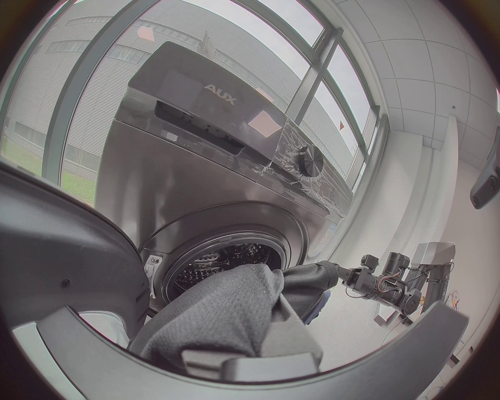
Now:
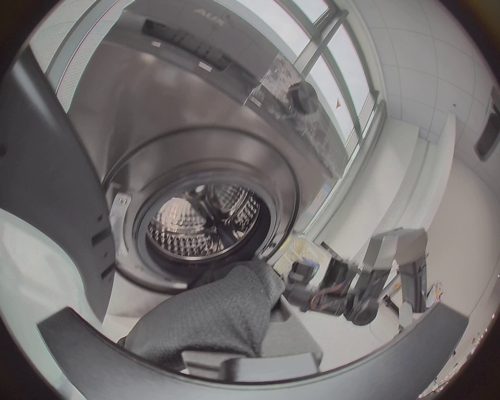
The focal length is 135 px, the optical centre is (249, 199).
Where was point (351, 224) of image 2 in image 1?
[363, 244]
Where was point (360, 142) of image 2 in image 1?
[366, 159]
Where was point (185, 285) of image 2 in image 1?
hidden
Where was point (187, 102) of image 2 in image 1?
[209, 186]
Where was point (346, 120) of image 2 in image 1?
[351, 140]
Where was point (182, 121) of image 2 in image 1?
[206, 202]
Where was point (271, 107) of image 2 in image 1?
[280, 178]
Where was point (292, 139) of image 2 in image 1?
[299, 199]
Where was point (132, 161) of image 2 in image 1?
[163, 232]
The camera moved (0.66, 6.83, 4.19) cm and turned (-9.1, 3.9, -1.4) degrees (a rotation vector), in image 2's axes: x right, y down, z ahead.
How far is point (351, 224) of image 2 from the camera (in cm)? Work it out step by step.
Same point in image 1: (363, 244)
Lens distortion: too large to triangulate
Depth by eye ≈ 185.2 cm
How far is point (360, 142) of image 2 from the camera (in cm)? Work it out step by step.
Same point in image 1: (366, 159)
Lens distortion: too large to triangulate
Depth by eye ≈ 164.5 cm
